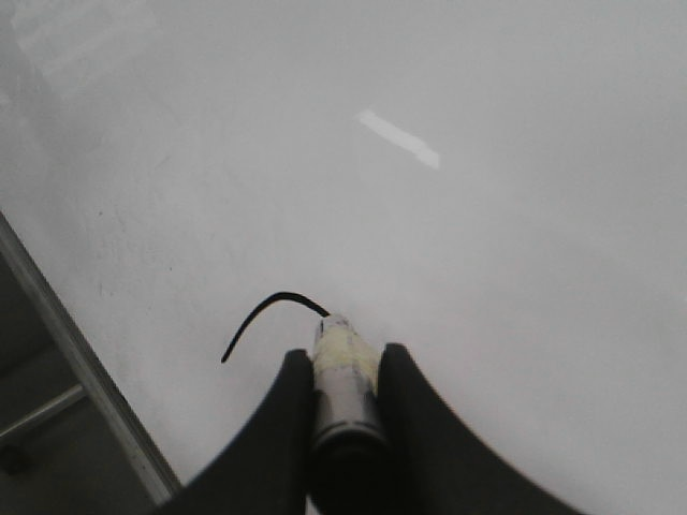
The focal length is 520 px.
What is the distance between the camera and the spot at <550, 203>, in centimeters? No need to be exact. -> 17 cm
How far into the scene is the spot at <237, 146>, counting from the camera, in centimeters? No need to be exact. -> 25 cm
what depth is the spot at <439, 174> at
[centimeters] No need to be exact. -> 19 cm
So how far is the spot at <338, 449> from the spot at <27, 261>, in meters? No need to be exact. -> 0.35 m
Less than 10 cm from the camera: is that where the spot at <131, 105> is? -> no
